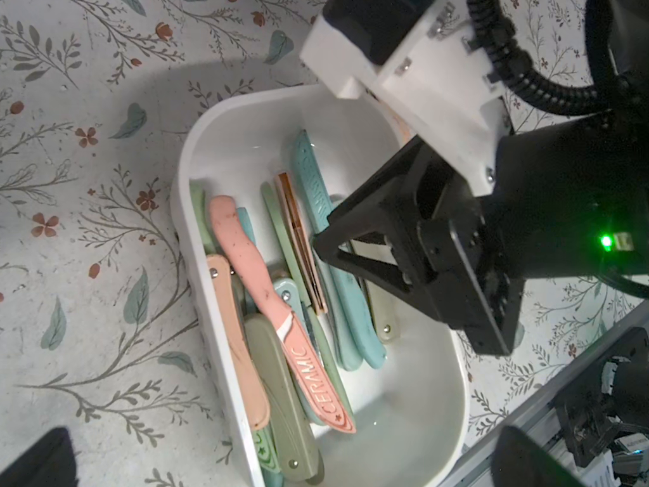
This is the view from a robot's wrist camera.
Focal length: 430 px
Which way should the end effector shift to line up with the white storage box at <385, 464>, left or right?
Right, as far as I can tell.
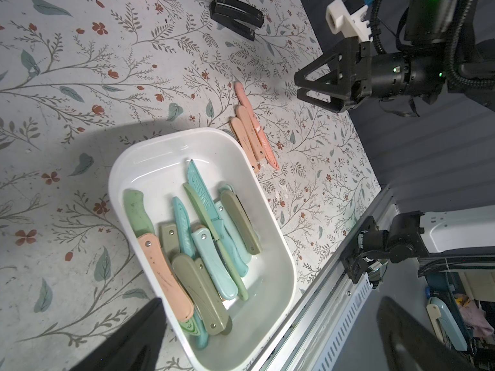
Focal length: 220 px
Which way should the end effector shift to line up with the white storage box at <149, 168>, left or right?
Left, as far as I can tell.
